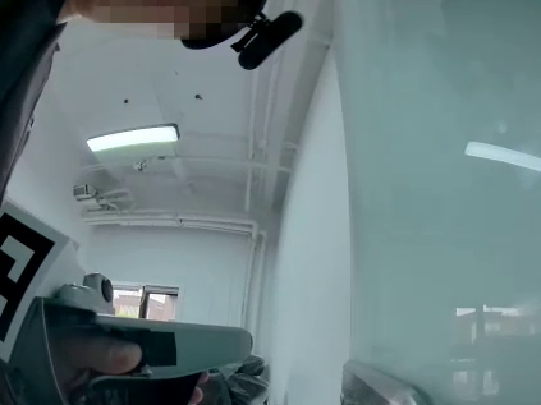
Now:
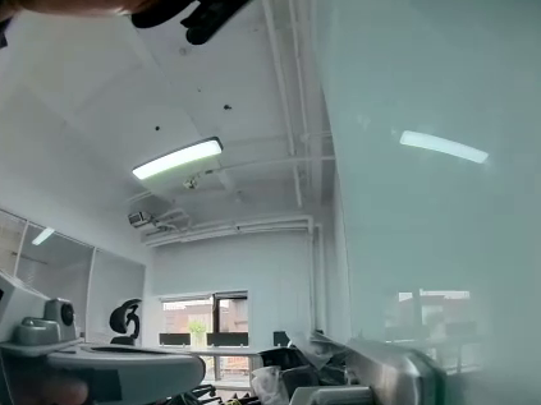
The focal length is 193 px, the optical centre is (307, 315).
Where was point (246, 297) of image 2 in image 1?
[176, 294]
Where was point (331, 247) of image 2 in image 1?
[273, 256]
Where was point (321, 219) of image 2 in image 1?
[267, 227]
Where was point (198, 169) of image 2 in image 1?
[152, 152]
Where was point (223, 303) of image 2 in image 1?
[156, 297]
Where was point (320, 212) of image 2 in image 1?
[266, 220]
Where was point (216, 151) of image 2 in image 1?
[173, 138]
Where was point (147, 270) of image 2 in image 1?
[81, 249]
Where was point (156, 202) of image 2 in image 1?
[105, 178]
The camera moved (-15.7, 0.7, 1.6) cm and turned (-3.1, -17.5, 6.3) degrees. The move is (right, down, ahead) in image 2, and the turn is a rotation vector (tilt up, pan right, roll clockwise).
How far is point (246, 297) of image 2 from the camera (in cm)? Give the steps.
Match in image 1: (176, 294)
Lens distortion: too large to triangulate
Depth ~ 350.7 cm
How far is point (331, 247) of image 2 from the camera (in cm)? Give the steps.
Match in image 1: (273, 256)
Lens distortion: small
With the camera's turn undone = (273, 256) rotated by (3.1, 17.5, -6.3) degrees = (325, 246)
Parallax in x = 325 - 331 = -6 px, too small to triangulate
Depth ~ 331.7 cm
